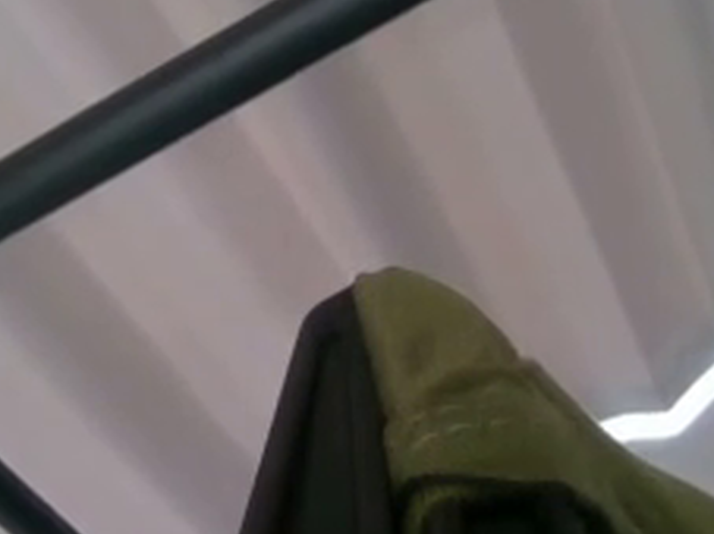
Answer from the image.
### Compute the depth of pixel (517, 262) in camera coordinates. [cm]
131.9

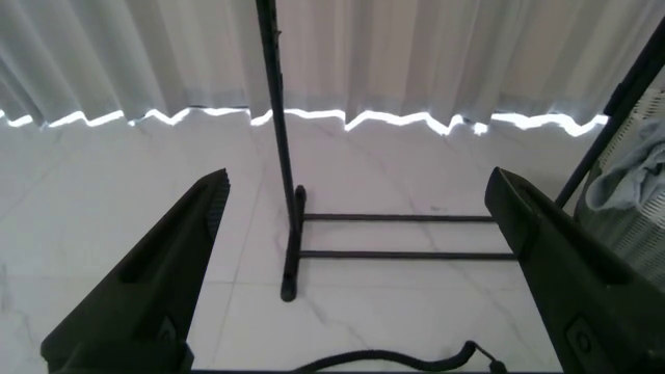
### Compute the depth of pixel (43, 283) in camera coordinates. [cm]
90.2

